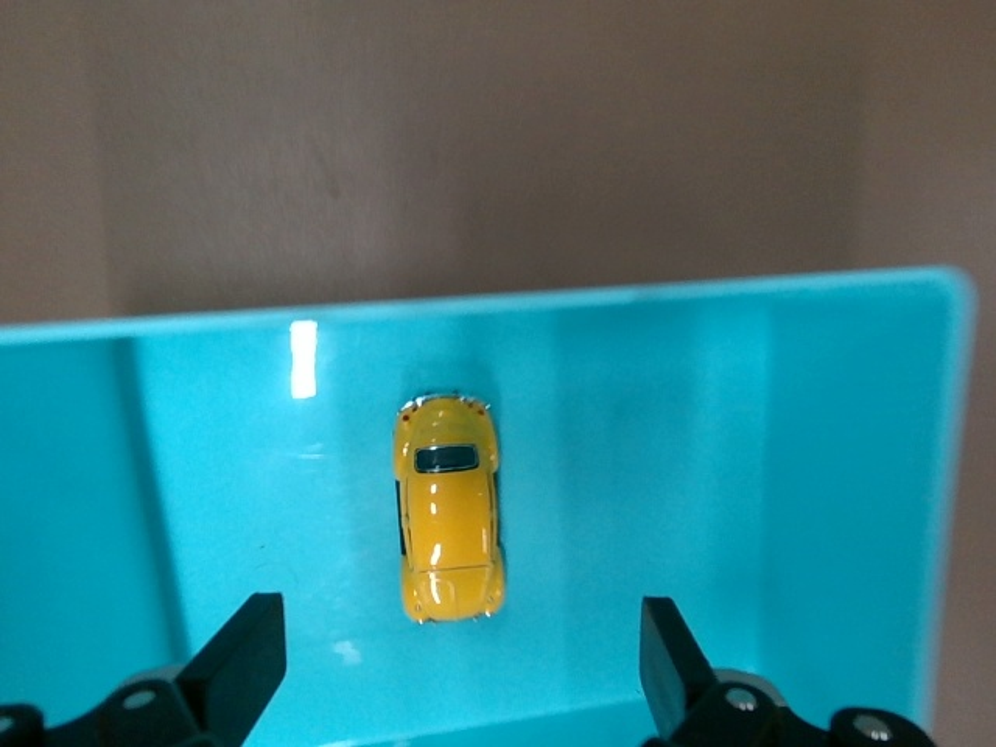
gripper aim correction toward the yellow beetle car located at x=444, y=434: left: 13 mm, up: 34 mm
remaining end effector advance to the yellow beetle car located at x=444, y=434: 79 mm
